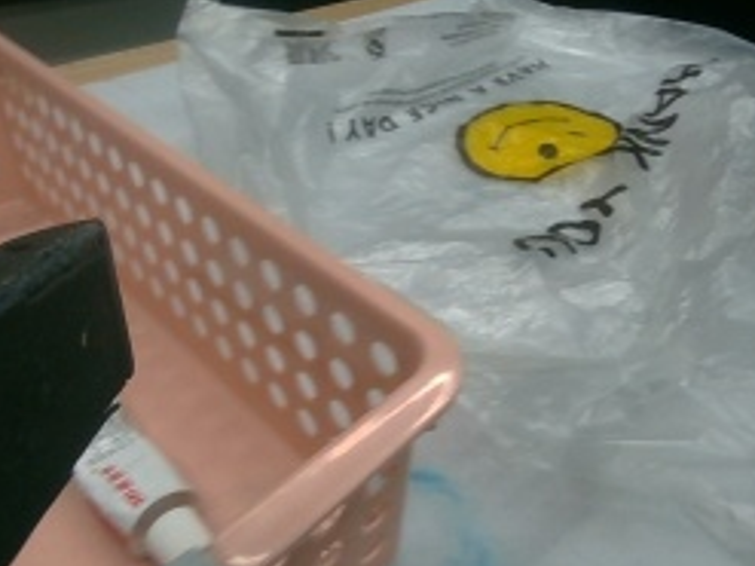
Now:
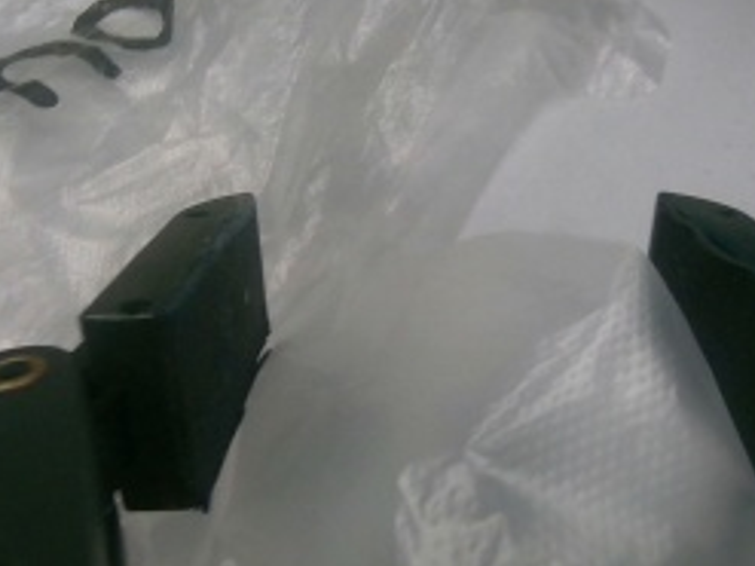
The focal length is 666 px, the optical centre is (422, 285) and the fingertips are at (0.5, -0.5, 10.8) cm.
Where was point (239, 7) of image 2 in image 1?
[637, 233]
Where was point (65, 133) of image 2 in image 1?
[557, 269]
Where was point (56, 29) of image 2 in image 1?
[540, 230]
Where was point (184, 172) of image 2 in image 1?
[613, 293]
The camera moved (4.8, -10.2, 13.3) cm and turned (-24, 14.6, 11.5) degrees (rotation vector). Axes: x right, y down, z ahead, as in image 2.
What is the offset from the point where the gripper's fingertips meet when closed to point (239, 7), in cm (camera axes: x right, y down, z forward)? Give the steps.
Match in image 1: (637, 233)
Lens distortion: small
Without the rotation = (637, 233) rotated by (24, -14.6, -11.5) degrees = (430, -96)
Parallax in x = 430 - 239 = 191 px
Pixels from centre = 430 - 422 = 8 px
Depth = (focal length * move right - pixels from centre * move ahead) / parallax = (666 * 4.8 - 8 * 13.3) / 191 = (3196.8 - 106.4) / 191 = 3090.4 / 191 = 16.2 cm
Right of the camera = (x - centre x) * depth / focal length = (239 - 422) * 16.2 / 666 = -4.5 cm
Down from the camera = (y - centre y) * depth / focal length = (7 - 285) * 16.2 / 666 = -6.8 cm
Offset = (right, down, depth) - fingertips = (-4.5, -6.8, 16.2) - (0.5, -0.5, 10.8) = (-5.0, -6.3, 5.4) cm
Is that point where the fingertips would close? no
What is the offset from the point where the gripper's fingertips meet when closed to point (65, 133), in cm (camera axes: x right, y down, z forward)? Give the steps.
Match in image 1: (557, 269)
Lens distortion: small
Without the rotation = (557, 269) rotated by (24, -14.6, -11.5) degrees = (353, -40)
Parallax in x = 353 - 65 = 288 px
Pixels from centre = 353 - 422 = -69 px
Depth = (focal length * move right - pixels from centre * move ahead) / parallax = (666 * 4.8 - (-69) * 13.3) / 288 = (3196.8 - (-917.7)) / 288 = 4114.5 / 288 = 14.3 cm
Right of the camera = (x - centre x) * depth / focal length = (65 - 422) * 14.3 / 666 = -7.7 cm
Down from the camera = (y - centre y) * depth / focal length = (133 - 285) * 14.3 / 666 = -3.3 cm
Offset = (right, down, depth) - fingertips = (-7.7, -3.3, 14.3) - (0.5, -0.5, 10.8) = (-8.2, -2.8, 3.5) cm
Is that point where the fingertips would close? no
